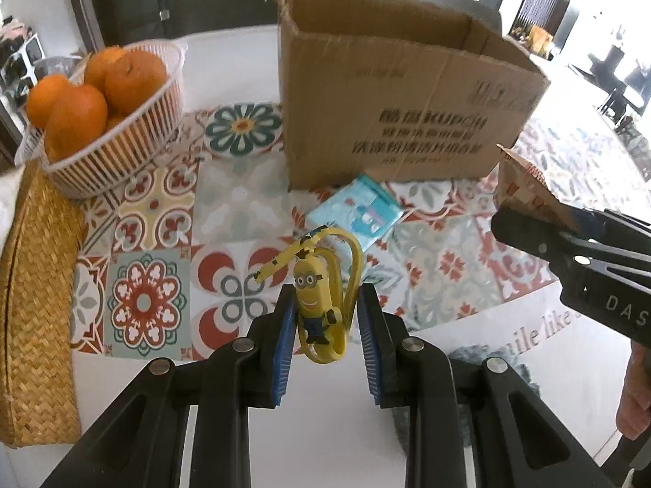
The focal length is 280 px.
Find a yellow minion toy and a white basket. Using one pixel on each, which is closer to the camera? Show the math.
Yellow minion toy: pixel (326, 310), depth ≈ 10.8 cm
White basket: pixel (123, 151), depth ≈ 22.5 cm
Depths: 10.8 < 22.5
Closer: yellow minion toy
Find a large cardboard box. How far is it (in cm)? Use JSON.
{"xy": [392, 89], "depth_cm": 17.4}
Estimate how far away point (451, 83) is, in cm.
17.2
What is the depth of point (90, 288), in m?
0.195
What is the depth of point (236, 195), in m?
0.260
